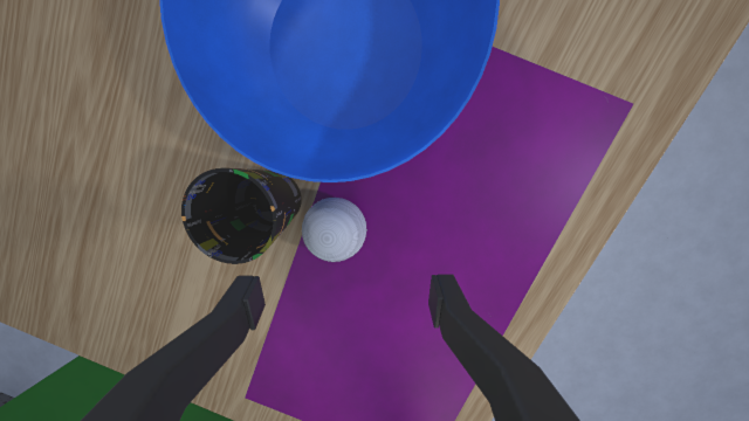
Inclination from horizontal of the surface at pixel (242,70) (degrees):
49
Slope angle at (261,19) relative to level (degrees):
40
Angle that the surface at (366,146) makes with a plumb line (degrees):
41
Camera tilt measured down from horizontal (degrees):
77
